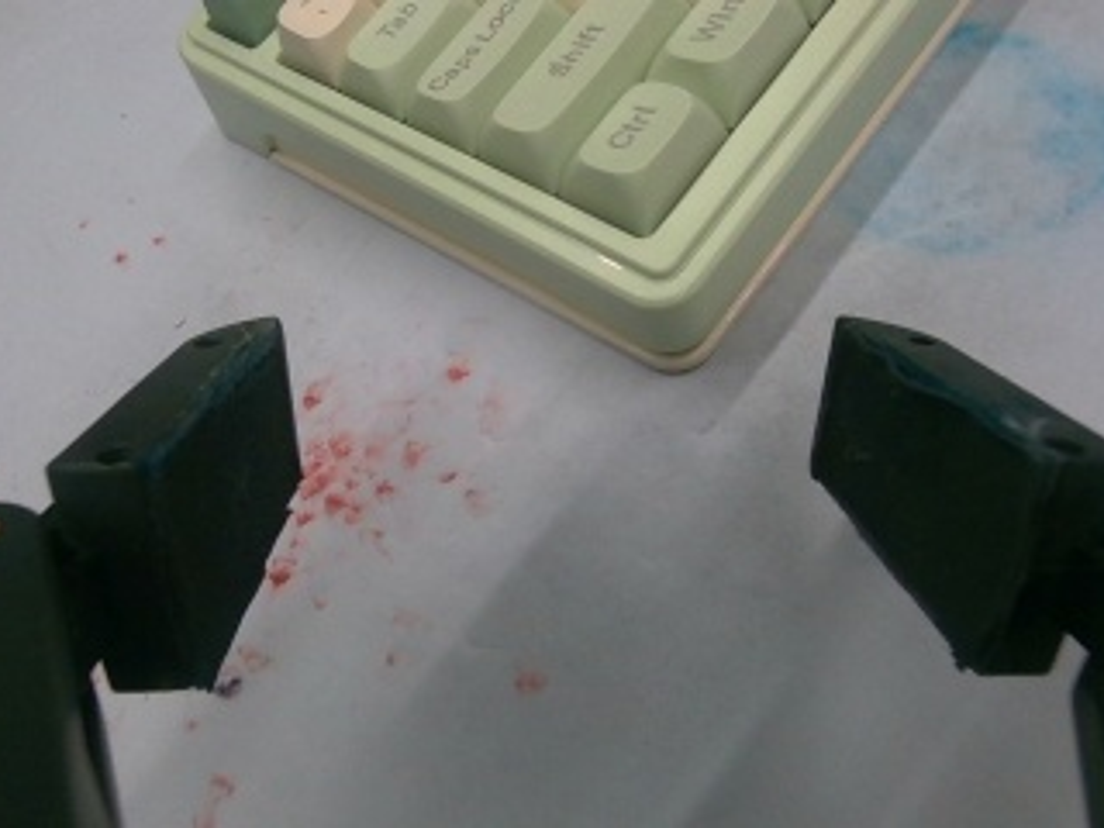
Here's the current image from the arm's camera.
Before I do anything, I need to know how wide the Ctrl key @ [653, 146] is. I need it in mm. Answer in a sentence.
To grasp the Ctrl key @ [653, 146], the gripper must open about 22 mm.

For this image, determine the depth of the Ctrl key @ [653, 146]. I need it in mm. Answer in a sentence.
The depth of the Ctrl key @ [653, 146] is 112 mm.

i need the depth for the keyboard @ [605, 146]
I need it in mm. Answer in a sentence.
Looking through the camera, the keyboard @ [605, 146] is about 115 mm away.

